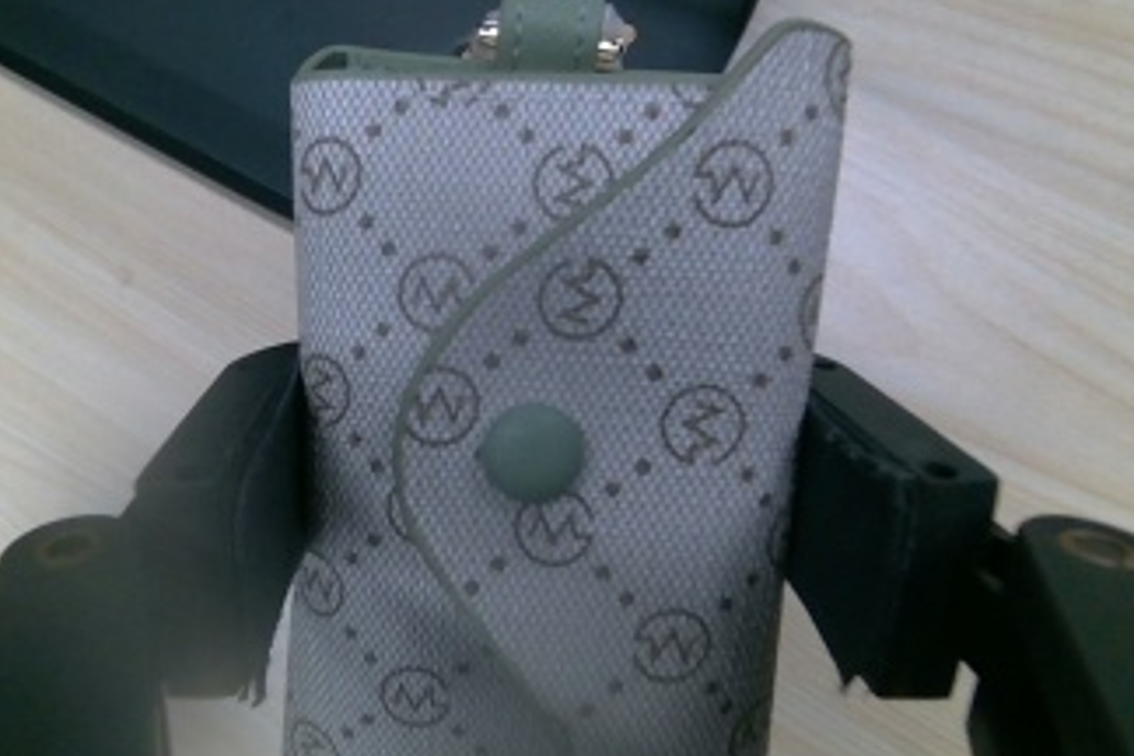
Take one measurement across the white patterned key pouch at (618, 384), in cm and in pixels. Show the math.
Actual span ≈ 5.3 cm
Edges: (305, 379), (805, 387)
Apparent span = √((805 − 305)² + (387 − 379)²) = 500 px
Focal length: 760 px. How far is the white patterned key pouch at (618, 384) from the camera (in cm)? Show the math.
Depth = focal length × actual span ÷ apparent span = 760 × 5.3 ÷ 500 = 8.1 cm
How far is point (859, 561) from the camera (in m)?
0.073
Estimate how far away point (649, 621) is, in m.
0.082
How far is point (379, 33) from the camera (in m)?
0.207
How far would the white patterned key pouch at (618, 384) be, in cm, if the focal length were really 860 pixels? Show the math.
Depth = focal length × actual span ÷ apparent span = 860 × 5.3 ÷ 500 = 9.1 cm
